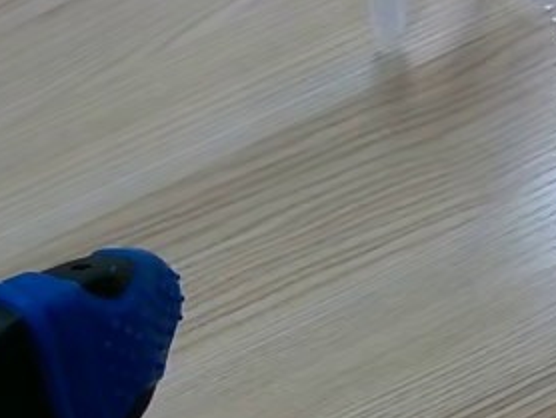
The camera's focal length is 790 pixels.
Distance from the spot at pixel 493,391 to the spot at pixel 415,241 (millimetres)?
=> roughly 66 millimeters
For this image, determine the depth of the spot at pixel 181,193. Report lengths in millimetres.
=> roughly 350 millimeters
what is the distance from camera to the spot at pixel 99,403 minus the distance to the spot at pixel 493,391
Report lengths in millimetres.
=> roughly -167 millimeters
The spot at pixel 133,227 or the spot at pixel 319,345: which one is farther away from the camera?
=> the spot at pixel 133,227
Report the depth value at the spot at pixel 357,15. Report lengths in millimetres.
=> roughly 361 millimeters
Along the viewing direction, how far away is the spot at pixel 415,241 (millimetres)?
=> roughly 299 millimeters
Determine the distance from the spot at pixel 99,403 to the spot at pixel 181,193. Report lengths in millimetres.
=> roughly 257 millimeters
